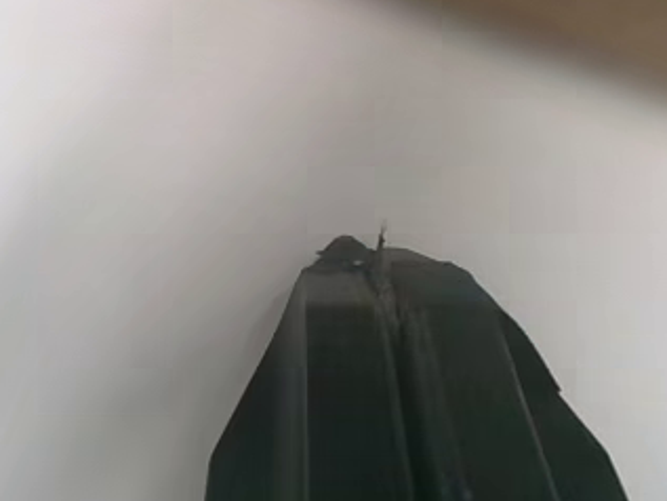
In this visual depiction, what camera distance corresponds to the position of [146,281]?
0.318 feet

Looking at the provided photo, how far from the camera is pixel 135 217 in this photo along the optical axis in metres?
0.10

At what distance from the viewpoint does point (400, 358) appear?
71mm

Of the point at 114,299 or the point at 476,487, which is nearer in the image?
the point at 476,487

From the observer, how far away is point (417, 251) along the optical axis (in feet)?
0.33

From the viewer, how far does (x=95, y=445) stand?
3.62 inches

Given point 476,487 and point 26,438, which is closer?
point 476,487

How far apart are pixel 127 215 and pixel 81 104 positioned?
15mm

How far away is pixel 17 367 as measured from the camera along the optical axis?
9.4 centimetres

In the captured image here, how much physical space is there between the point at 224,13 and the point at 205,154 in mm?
18

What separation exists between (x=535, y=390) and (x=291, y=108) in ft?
0.16

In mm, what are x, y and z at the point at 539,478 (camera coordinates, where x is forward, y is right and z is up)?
(62, 15, -17)

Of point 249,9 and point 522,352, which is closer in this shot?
point 522,352

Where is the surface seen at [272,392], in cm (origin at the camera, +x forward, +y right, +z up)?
(6.8, -0.5, -1.2)

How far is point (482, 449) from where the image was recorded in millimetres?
63

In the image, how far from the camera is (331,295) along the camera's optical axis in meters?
0.08

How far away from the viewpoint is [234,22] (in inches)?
4.05

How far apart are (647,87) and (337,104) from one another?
3.8cm

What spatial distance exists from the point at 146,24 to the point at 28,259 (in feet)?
0.11

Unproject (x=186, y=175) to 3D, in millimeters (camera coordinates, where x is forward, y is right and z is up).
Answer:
(100, -18, 9)

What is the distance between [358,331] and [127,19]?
54 millimetres
